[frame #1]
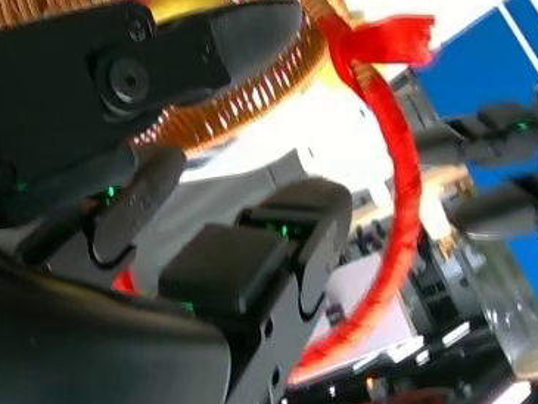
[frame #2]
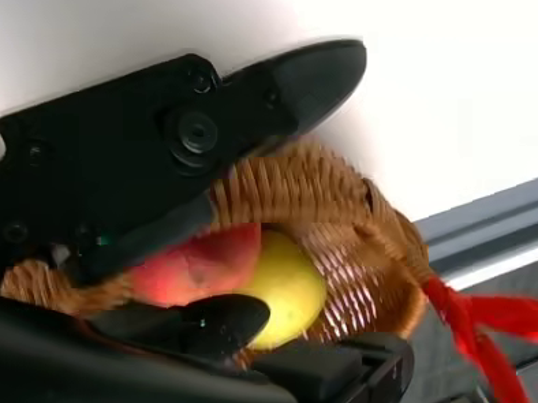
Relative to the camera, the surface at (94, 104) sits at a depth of 8.1 cm.
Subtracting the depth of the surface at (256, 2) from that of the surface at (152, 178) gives -15.7 cm.
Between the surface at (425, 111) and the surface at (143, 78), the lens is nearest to the surface at (143, 78).
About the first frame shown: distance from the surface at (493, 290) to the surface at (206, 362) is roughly 165.9 cm
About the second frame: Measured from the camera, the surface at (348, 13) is 25.8 cm away.
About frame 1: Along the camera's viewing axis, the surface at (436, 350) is 545.1 cm out.
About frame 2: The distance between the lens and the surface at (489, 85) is 31.9 cm.
